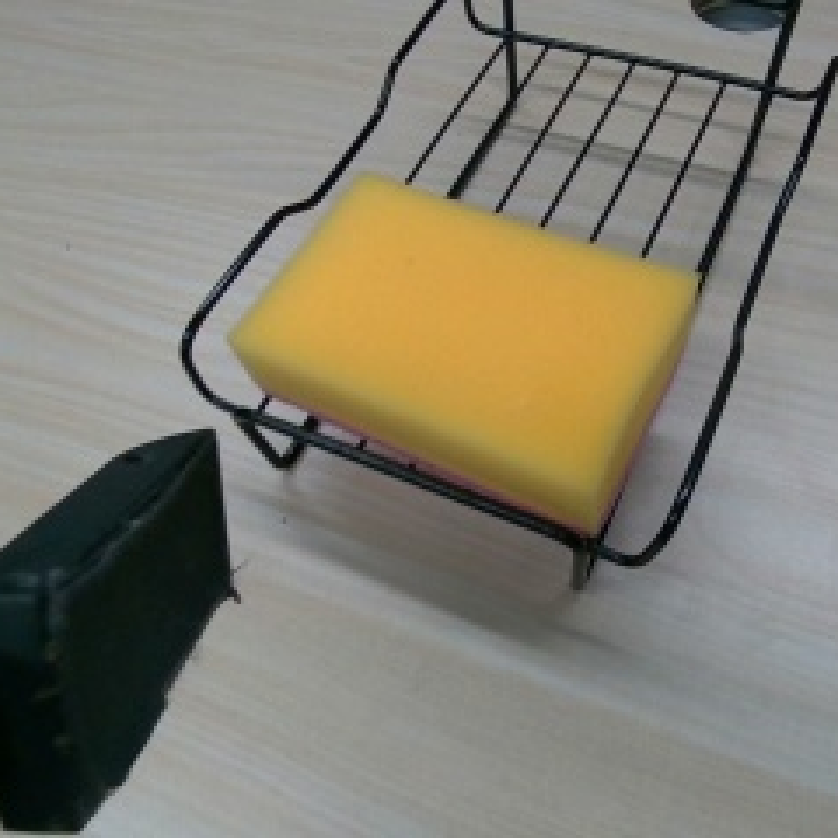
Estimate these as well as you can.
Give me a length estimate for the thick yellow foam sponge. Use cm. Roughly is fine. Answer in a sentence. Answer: Judging from the image, the thick yellow foam sponge is about 11 centimeters long.
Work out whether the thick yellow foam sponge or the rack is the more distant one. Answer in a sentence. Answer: Of the thick yellow foam sponge and the rack, the more distant from the viewpoint is the rack.
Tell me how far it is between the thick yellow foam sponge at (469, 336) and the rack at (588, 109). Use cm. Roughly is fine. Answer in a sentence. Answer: distance from the thick yellow foam sponge at (469, 336) to the rack at (588, 109) is roughly 18 centimeters
